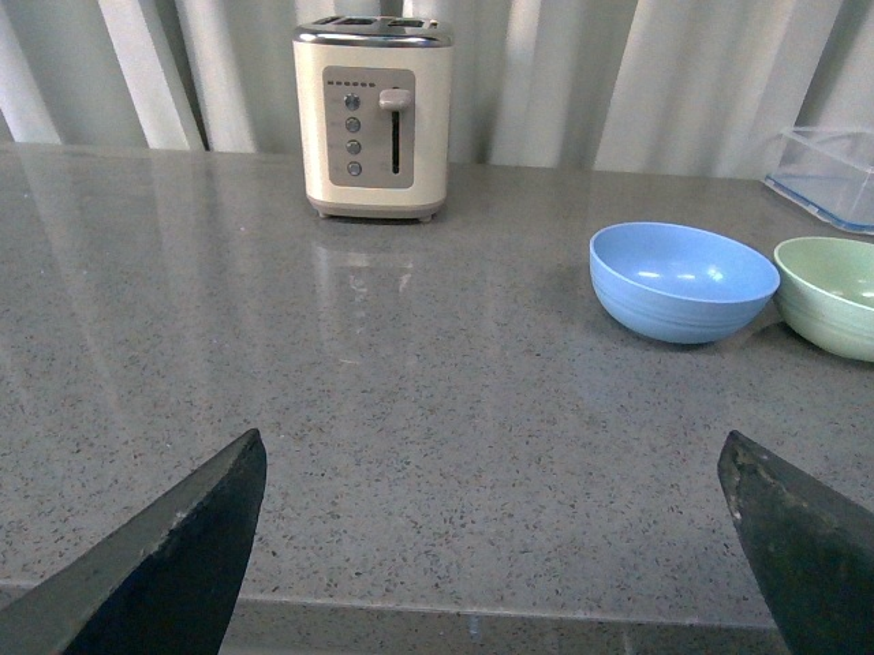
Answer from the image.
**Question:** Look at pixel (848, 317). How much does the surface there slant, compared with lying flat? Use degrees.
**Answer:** roughly 74°

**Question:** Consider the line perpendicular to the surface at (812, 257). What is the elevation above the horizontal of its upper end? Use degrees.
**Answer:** roughly 26°

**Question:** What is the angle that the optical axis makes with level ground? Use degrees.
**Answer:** roughly 32°

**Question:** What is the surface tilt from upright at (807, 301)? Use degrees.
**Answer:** roughly 17°

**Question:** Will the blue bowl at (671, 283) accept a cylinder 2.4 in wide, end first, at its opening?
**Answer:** yes

